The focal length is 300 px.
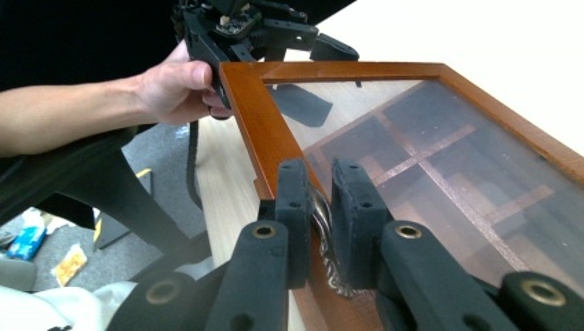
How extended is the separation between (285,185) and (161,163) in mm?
1966

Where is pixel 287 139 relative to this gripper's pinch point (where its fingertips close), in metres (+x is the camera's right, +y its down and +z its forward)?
(-0.011, -0.019, 0.037)

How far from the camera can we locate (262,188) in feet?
0.391

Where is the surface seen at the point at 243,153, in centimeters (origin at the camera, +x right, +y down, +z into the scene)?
(-6.2, -1.5, 38.7)

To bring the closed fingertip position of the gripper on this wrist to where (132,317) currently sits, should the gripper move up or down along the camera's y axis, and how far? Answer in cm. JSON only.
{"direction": "down", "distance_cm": 1.9}

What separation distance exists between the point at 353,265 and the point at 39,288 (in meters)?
2.128

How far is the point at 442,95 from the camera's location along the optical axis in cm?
23.0

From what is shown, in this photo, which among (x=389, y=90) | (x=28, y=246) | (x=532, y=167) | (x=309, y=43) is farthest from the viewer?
(x=28, y=246)

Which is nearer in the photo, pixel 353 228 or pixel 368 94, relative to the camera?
pixel 353 228

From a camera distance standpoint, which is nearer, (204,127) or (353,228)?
(353,228)

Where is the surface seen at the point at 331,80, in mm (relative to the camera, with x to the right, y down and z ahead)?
(29, -61, 216)

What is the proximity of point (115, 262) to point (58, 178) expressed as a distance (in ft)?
4.463

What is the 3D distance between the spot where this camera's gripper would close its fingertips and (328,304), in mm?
44

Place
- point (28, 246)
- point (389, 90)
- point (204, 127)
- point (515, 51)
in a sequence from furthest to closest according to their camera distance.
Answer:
point (28, 246) → point (204, 127) → point (515, 51) → point (389, 90)

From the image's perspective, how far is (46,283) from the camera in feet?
5.203

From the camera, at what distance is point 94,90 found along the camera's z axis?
308 mm

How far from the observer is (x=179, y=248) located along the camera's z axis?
0.541 m

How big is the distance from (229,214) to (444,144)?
0.236m

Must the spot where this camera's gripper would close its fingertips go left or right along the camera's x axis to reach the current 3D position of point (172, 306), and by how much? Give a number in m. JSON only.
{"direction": "left", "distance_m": 0.029}

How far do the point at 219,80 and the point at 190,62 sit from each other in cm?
2.9

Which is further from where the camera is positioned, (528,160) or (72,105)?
(72,105)

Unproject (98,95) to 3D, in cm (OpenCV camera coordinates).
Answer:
(-19.9, -7.1, 30.7)

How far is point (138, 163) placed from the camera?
6.499 feet

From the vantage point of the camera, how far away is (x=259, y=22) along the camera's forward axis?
24.6 centimetres

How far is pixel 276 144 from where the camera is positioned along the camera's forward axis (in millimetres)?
143

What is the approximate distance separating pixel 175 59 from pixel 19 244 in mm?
2245

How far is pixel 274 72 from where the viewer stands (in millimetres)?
201
